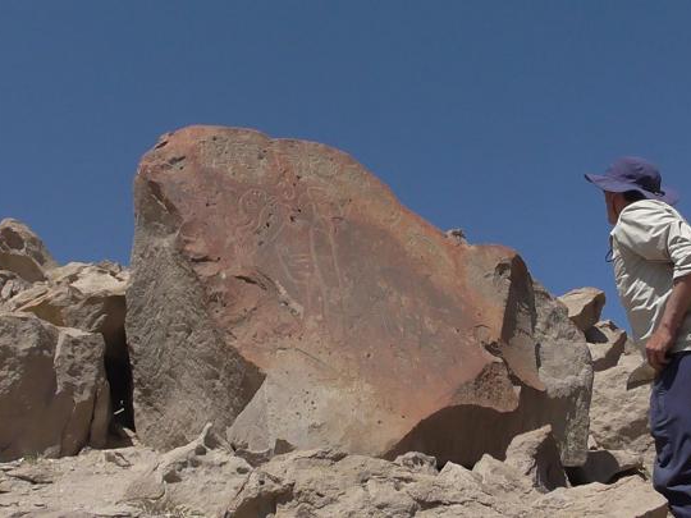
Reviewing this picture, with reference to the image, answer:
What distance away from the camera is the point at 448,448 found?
4.49 m

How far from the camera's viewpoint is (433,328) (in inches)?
192

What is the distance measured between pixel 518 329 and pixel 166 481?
8.20 feet

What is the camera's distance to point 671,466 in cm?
335

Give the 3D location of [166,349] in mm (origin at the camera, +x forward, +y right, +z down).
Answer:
(4983, -926, 472)

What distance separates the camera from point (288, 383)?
14.4ft

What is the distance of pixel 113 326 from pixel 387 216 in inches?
67.4

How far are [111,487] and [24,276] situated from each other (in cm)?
657

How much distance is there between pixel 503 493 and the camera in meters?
3.79

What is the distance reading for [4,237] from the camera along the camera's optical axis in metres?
10.1

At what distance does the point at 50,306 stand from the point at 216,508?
104 inches

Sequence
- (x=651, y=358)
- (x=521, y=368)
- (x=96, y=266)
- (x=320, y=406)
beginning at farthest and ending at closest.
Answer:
(x=96, y=266) → (x=521, y=368) → (x=320, y=406) → (x=651, y=358)

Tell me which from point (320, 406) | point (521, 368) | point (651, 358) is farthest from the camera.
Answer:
point (521, 368)

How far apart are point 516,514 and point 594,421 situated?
10.8 ft

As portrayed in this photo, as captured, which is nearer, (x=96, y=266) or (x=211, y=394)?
(x=211, y=394)

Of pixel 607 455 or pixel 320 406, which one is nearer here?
pixel 320 406

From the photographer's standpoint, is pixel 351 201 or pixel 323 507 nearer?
pixel 323 507

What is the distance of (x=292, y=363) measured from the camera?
449cm

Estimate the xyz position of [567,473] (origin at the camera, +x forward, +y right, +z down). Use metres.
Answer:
(5.08, 1.20, 1.16)

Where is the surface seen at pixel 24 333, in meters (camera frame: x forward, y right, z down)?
(4.56, -1.51, 0.35)

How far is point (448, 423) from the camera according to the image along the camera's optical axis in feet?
14.6

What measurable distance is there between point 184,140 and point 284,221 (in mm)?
752

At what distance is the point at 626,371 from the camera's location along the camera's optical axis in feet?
23.7
